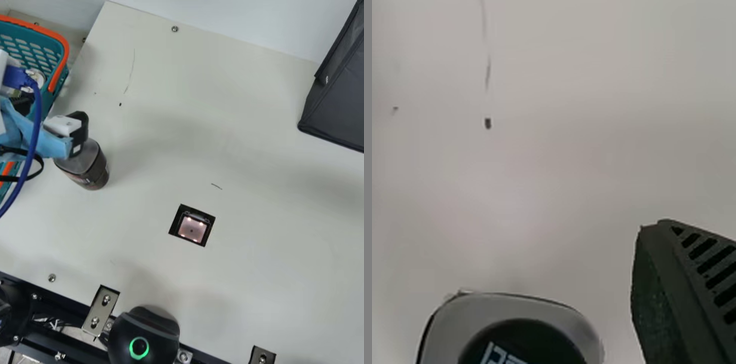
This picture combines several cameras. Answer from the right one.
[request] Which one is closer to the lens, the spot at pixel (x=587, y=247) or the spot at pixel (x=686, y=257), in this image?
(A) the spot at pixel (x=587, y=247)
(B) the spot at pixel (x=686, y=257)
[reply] (B)
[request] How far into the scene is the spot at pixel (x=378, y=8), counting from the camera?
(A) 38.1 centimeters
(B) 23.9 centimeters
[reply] (A)
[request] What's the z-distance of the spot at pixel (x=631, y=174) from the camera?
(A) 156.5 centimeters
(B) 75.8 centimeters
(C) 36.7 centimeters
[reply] (C)
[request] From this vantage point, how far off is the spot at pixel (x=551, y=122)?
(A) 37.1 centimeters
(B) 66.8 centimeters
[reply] (A)
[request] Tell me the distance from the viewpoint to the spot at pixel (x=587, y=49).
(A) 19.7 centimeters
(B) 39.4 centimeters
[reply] (B)
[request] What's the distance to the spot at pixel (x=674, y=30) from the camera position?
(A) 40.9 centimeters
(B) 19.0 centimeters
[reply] (A)
